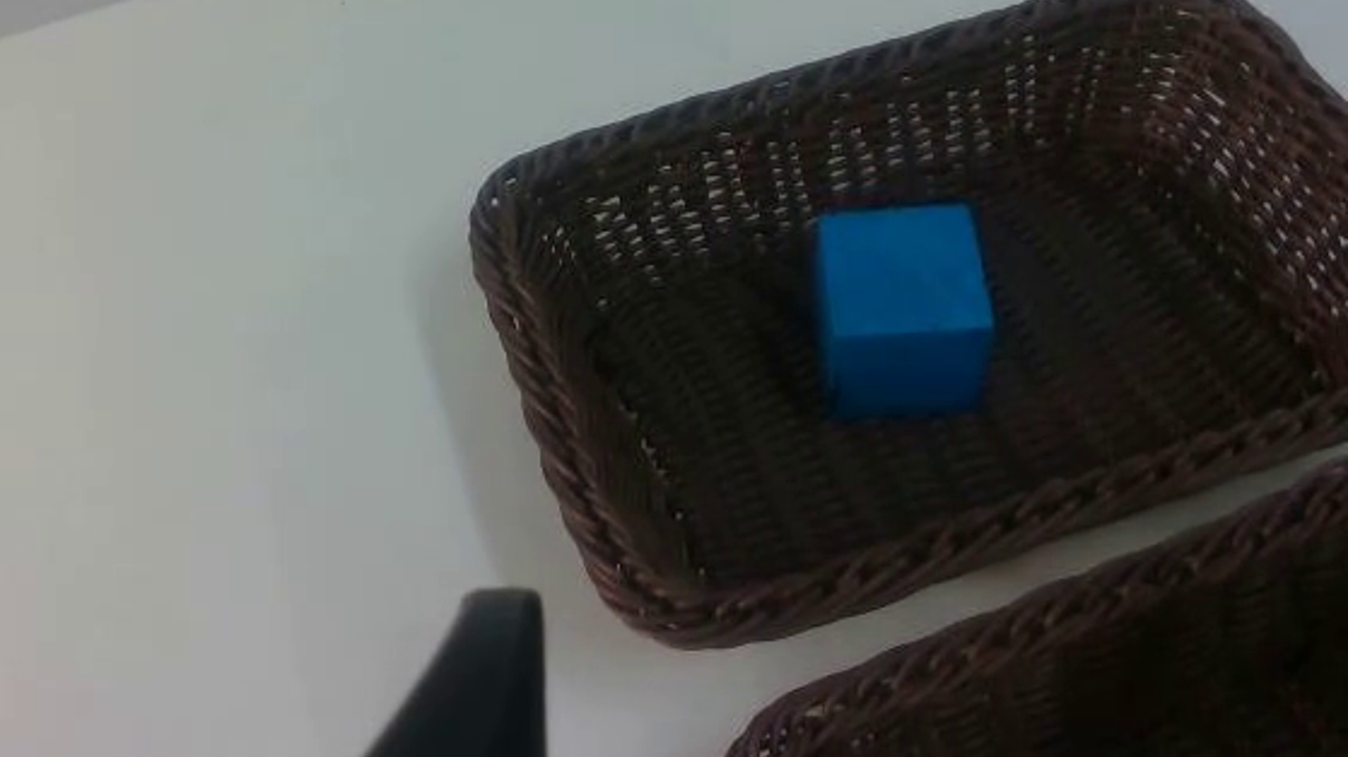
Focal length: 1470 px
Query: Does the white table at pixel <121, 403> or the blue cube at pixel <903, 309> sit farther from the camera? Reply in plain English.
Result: Of the white table at pixel <121, 403> and the blue cube at pixel <903, 309>, the one with the larger depth is the white table.
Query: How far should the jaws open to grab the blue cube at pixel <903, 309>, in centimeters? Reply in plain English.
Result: The width across the blue cube at pixel <903, 309> works out to 5.5 centimeters.
